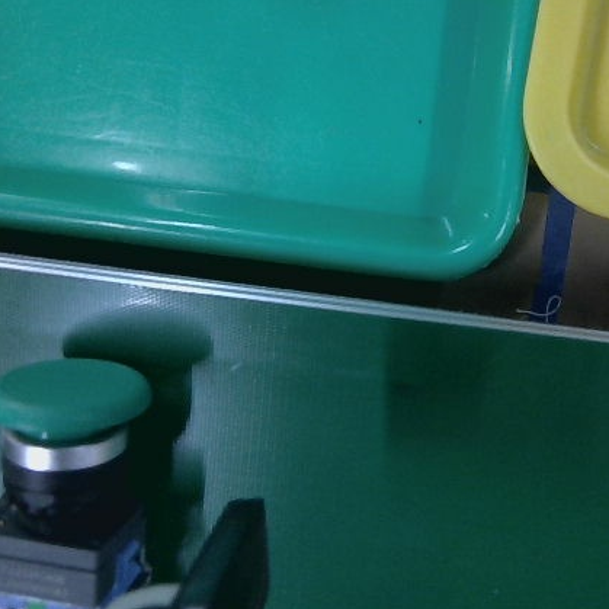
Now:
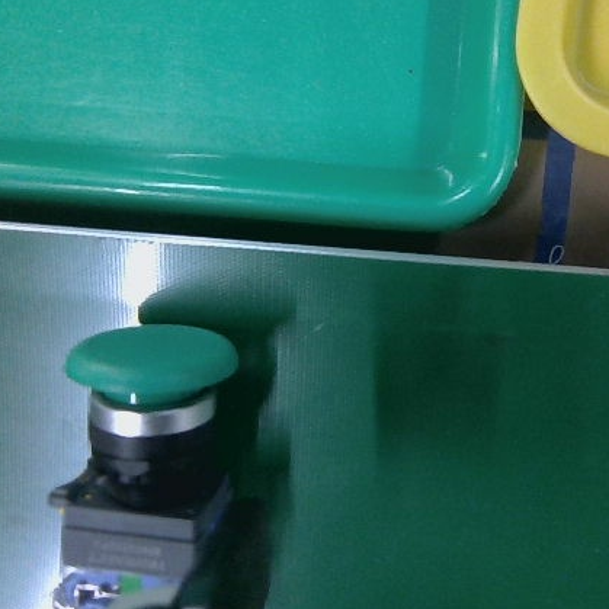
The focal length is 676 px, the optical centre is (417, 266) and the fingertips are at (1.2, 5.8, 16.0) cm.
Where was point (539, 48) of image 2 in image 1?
[546, 111]
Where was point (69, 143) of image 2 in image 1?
[83, 175]
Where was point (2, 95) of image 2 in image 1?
[21, 125]
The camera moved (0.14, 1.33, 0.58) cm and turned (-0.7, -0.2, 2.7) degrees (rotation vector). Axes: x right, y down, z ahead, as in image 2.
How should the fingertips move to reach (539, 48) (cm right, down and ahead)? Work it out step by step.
Same point in image 1: (546, 111)
Lens distortion: small
With the camera's turn undone = (546, 111) rotated by (0.7, 0.2, -2.7) degrees = (541, 96)
Disparity in y = 96 - 48 = 48 px
Pixels from centre = 96 - 266 = -170 px
Depth = (focal length * move down - pixels from centre * move ahead) / disparity = (676 * 1.33 - (-170) * 0.58) / 48 = (899.08 - (-98.6)) / 48 = 997.68 / 48 = 20.8 cm
Right of the camera = (x - centre x) * depth / focal length = (539 - 417) * 20.8 / 676 = 3.8 cm
Down from the camera = (y - centre y) * depth / focal length = (48 - 266) * 20.8 / 676 = -6.7 cm
Offset = (right, down, depth) - fingertips = (3.8, -6.7, 20.8) - (1.2, 5.8, 16.0) = (2.6, -12.5, 4.8) cm
Between the fingers? no
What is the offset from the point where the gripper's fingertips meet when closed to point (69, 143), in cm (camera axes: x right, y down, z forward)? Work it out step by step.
Same point in image 1: (83, 175)
Lens distortion: small
With the camera's turn undone = (83, 175) rotated by (0.7, 0.2, -2.7) degrees = (81, 183)
Disparity in y = 183 - 143 = 40 px
Pixels from centre = 183 - 266 = -83 px
Depth = (focal length * move down - pixels from centre * move ahead) / disparity = (676 * 1.33 - (-83) * 0.58) / 40 = (899.08 - (-48.14)) / 40 = 947.22 / 40 = 23.7 cm
Right of the camera = (x - centre x) * depth / focal length = (69 - 417) * 23.7 / 676 = -12.2 cm
Down from the camera = (y - centre y) * depth / focal length = (143 - 266) * 23.7 / 676 = -4.3 cm
Offset = (right, down, depth) - fingertips = (-12.2, -4.3, 23.7) - (1.2, 5.8, 16.0) = (-13.4, -10.1, 7.7) cm
Between the fingers? no
